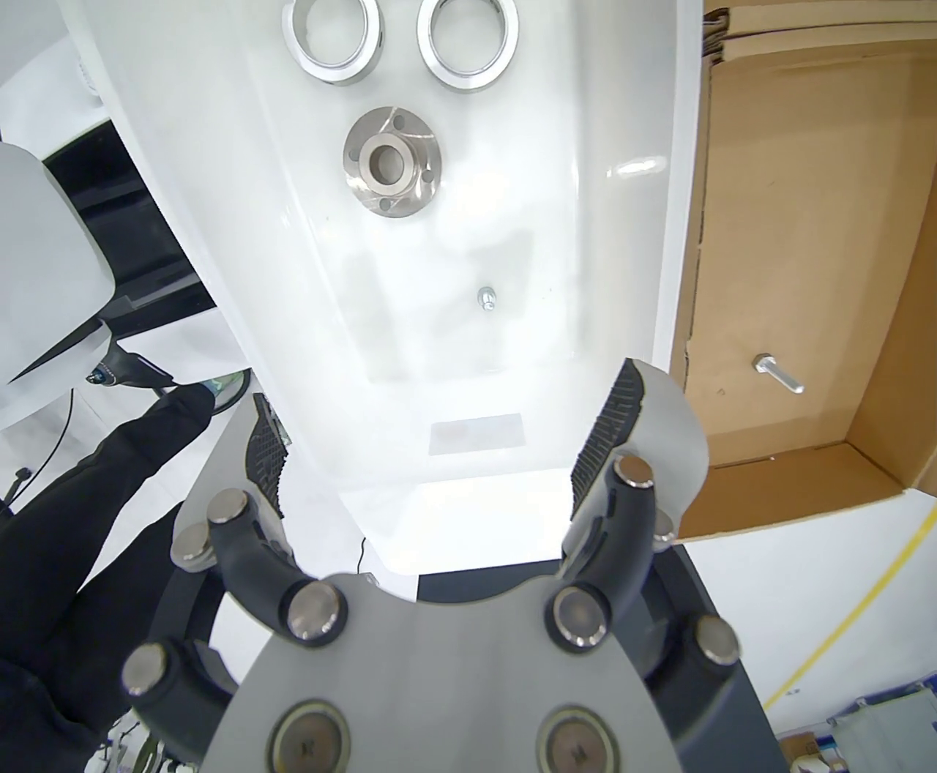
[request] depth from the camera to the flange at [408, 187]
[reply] About 19 centimeters.
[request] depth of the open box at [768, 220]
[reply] About 21 centimeters.
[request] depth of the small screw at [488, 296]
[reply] About 24 centimeters.
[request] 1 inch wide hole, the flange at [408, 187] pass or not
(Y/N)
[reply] N.
